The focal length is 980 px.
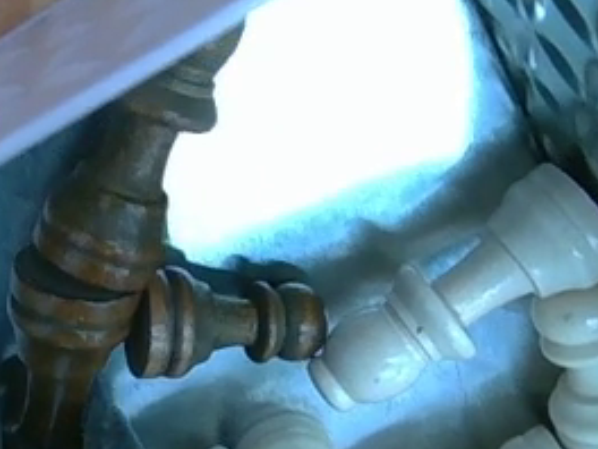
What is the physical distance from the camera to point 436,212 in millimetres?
150

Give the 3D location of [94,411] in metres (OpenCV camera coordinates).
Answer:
(-0.028, 0.025, 0.130)

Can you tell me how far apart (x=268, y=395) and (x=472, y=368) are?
0.104 feet

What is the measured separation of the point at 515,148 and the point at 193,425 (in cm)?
6.3

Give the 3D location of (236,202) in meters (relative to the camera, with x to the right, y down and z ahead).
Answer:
(-0.009, -0.003, 0.143)

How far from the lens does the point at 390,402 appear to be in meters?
0.16

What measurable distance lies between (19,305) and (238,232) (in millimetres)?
36

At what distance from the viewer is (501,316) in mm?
159

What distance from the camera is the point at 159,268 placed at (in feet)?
0.43

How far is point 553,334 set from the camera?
0.482 feet

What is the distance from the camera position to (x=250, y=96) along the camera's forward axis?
137 millimetres

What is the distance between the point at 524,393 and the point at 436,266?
34 mm

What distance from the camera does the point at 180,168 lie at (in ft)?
0.46

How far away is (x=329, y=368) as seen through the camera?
143 mm

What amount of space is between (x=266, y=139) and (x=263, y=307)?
0.91 inches

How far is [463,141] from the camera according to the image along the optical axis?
0.15 metres

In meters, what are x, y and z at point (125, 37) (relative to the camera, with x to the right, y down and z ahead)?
(-0.016, -0.018, 0.092)

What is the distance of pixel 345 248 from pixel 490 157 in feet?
0.08
